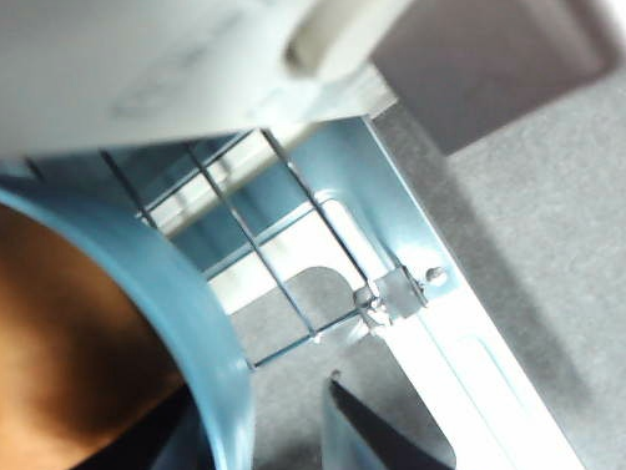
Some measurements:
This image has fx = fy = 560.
[request] To tow the orange-brown potato seen at (21, 349) closer to the centre of the photo, which side of it should the rope be tied to, left or right?
[reply] right
[request] If a tool sweeps the orange-brown potato seen at (21, 349) rightward in the camera image, does the orange-brown potato seen at (21, 349) get closer to the door hinge seen at (394, 293)?
[reply] yes
